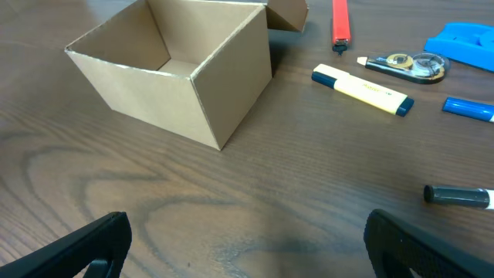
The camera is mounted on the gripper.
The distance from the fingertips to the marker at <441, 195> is 18.6 cm.
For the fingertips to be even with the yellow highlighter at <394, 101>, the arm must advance 18.4 cm.
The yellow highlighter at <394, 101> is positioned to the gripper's right.
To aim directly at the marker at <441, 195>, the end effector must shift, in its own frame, down.
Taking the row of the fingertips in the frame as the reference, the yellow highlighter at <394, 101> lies above it.
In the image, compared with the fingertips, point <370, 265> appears lower.
